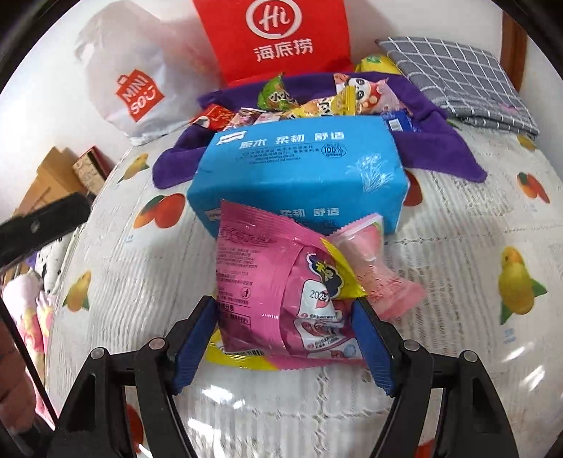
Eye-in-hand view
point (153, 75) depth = 10.6 inches
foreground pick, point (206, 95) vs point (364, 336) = point (364, 336)
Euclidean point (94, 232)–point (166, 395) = 13.7 inches
